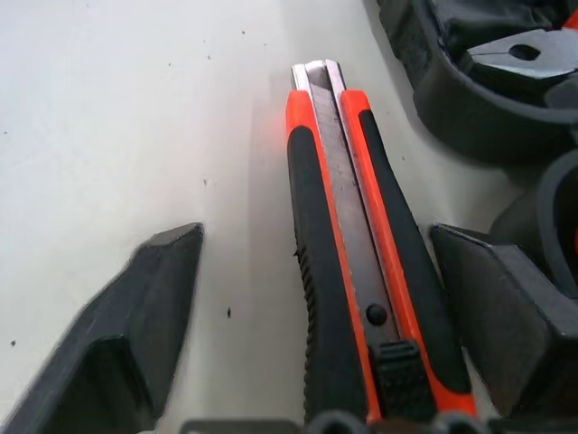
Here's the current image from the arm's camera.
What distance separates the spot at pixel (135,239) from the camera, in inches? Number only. 3.9
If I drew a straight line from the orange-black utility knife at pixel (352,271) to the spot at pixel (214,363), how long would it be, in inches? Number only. 1.6
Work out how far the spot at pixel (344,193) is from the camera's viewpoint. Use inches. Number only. 3.9
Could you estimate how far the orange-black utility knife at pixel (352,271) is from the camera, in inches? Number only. 3.4
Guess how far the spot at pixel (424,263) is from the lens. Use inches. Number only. 3.3
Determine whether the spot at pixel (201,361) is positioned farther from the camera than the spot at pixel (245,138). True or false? False.
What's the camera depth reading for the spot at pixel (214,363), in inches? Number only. 3.4
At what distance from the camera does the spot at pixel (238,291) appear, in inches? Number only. 3.7
